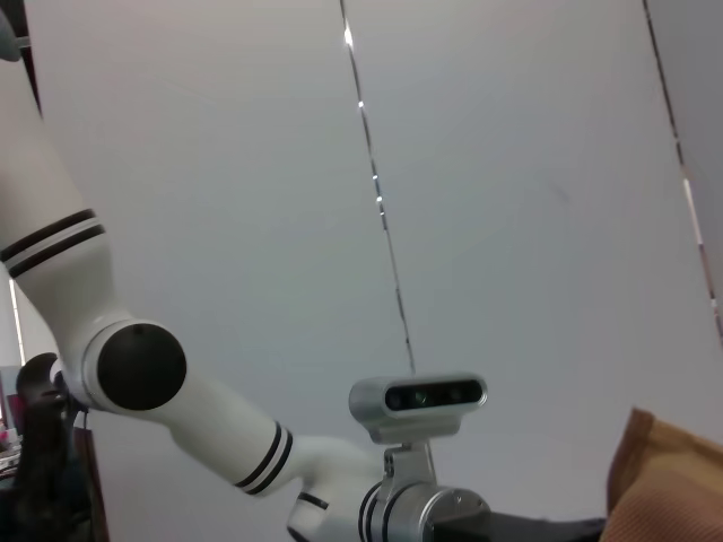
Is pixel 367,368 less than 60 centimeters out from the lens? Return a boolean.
false
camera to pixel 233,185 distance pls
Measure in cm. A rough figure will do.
approximately 79 centimeters
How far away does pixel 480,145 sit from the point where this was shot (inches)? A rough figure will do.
approximately 33 inches
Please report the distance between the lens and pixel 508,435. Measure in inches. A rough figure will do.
approximately 33 inches
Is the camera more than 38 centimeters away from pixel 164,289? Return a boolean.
true
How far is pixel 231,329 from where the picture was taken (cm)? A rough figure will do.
approximately 78 centimeters
